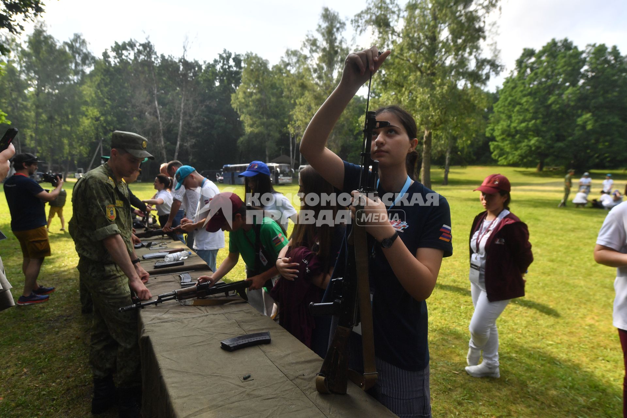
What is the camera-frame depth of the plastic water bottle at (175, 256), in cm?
381.6
